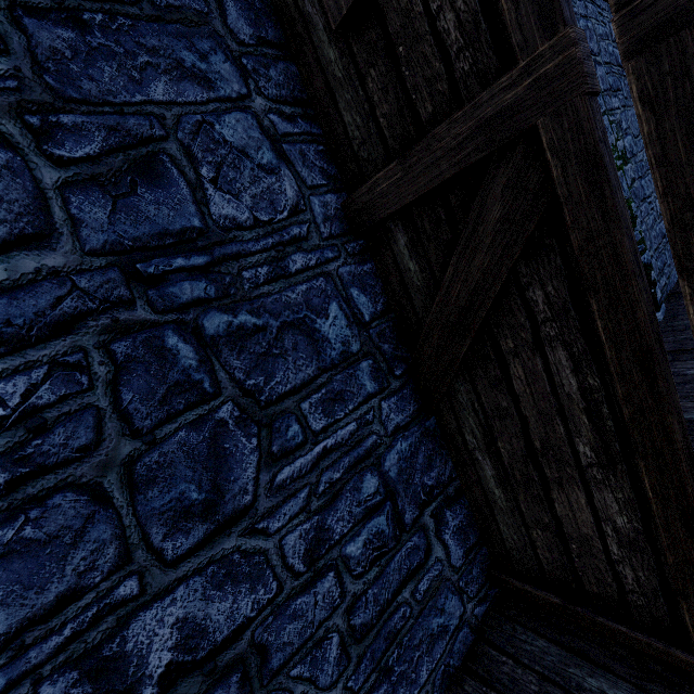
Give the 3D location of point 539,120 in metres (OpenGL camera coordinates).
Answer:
(0.73, 0.86, -1.32)

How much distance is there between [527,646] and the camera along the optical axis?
2.32 m

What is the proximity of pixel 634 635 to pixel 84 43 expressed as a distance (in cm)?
402

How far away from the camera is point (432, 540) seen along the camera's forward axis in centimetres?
236

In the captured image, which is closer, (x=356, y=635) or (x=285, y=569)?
(x=285, y=569)

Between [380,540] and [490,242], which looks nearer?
[490,242]

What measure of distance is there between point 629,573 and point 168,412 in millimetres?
2543

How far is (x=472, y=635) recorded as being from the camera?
97.9 inches

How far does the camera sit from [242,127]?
1.89 m

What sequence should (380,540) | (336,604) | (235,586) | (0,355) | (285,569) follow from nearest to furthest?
(0,355) < (235,586) < (285,569) < (336,604) < (380,540)

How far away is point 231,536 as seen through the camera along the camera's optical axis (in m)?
1.61

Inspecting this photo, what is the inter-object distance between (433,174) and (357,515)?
1900 millimetres

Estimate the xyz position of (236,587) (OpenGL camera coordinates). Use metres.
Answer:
(-0.51, -1.11, -1.60)

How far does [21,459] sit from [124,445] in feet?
1.01

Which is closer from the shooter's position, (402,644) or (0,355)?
(0,355)

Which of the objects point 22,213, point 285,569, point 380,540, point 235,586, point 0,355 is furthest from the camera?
point 380,540

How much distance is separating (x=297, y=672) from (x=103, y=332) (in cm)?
186

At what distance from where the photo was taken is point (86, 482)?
133 centimetres

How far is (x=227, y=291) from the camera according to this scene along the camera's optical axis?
5.68 ft

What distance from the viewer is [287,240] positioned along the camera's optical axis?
197 cm

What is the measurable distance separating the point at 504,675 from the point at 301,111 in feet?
12.4

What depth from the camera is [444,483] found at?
2.50m

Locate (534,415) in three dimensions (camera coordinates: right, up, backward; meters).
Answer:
(1.04, -0.38, -1.94)
